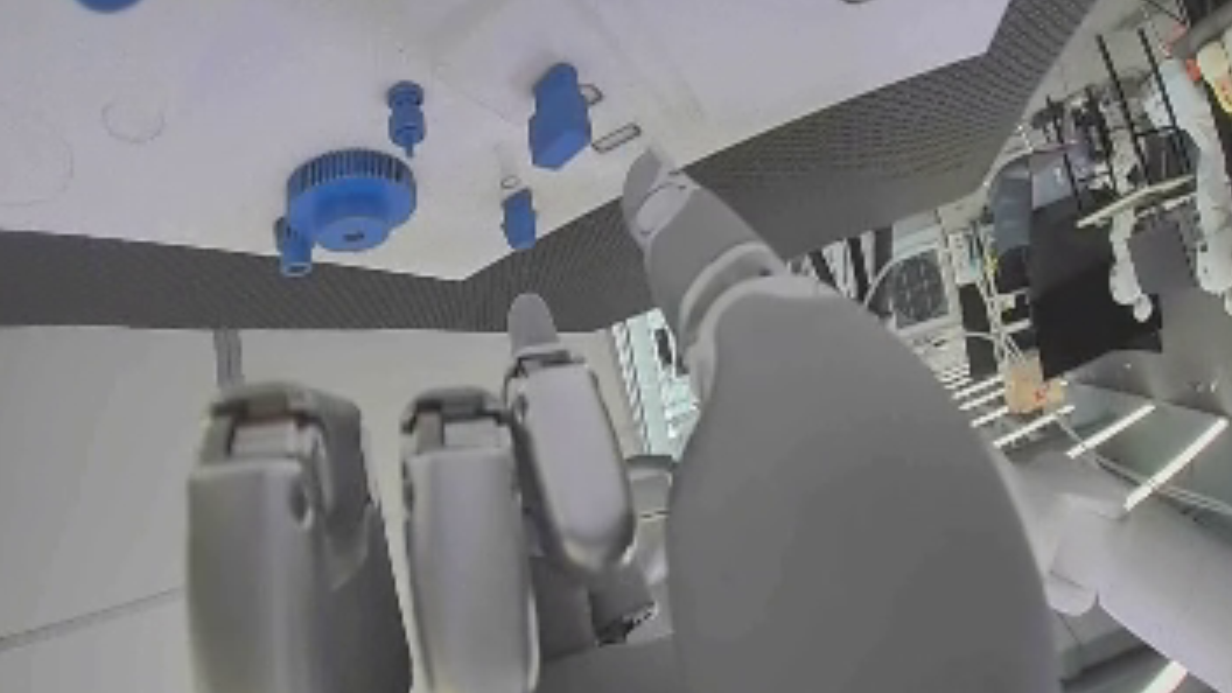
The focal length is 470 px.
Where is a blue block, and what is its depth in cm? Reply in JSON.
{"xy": [558, 131], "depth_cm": 15.2}
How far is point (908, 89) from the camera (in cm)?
25.4
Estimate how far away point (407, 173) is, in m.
0.19
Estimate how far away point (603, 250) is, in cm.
40.4
